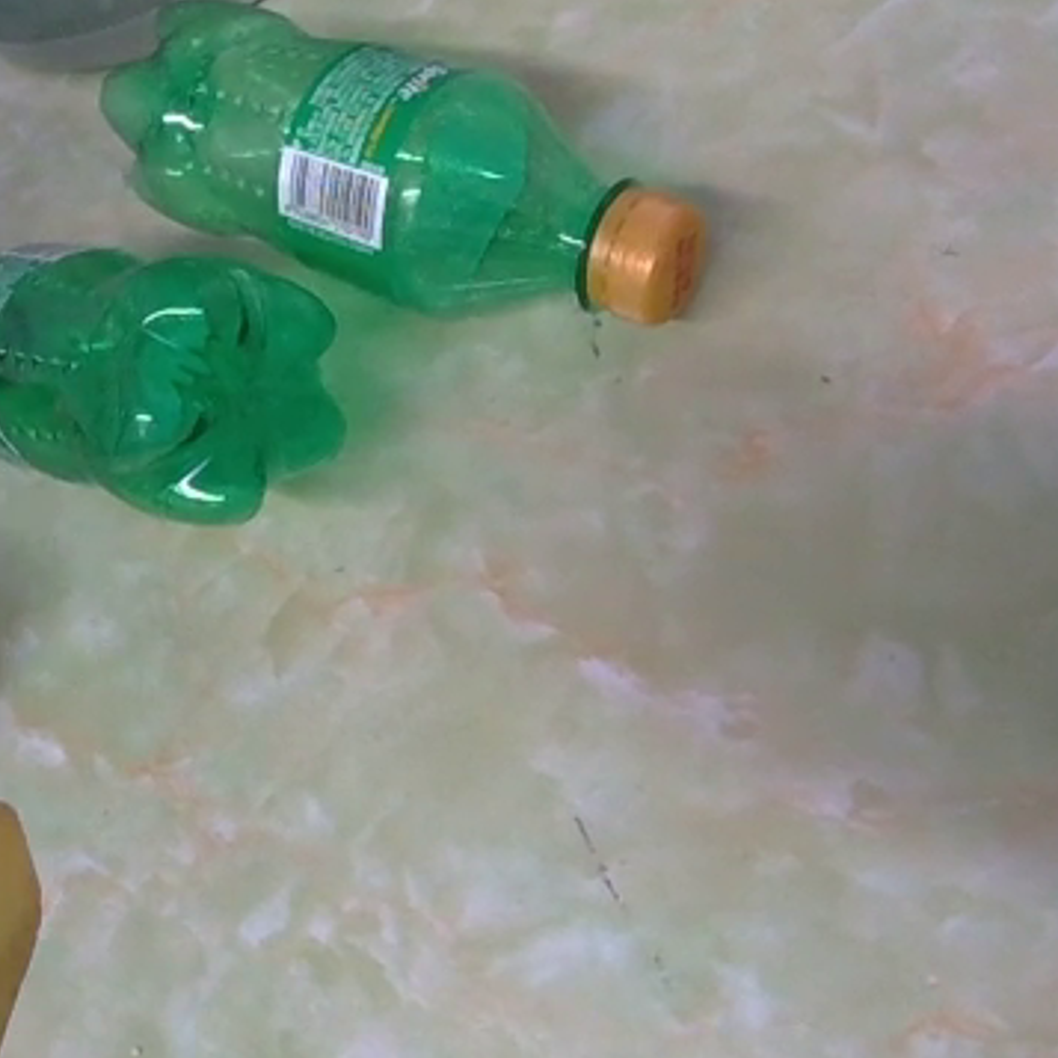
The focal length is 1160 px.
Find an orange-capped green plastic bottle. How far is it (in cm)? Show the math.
Pixel: (407, 173)
Opposite edges: (372, 288), (433, 62)
Apparent size = √((433 - 372)² + (288 - 62)²) = 234 px
Actual size ≈ 5.5 cm
Distance from the camera = focal length · actual size / apparent size = 1160 · 5.5 / 234 = 27.3 cm
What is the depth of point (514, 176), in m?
0.263
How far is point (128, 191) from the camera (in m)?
0.378
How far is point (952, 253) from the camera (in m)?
0.264
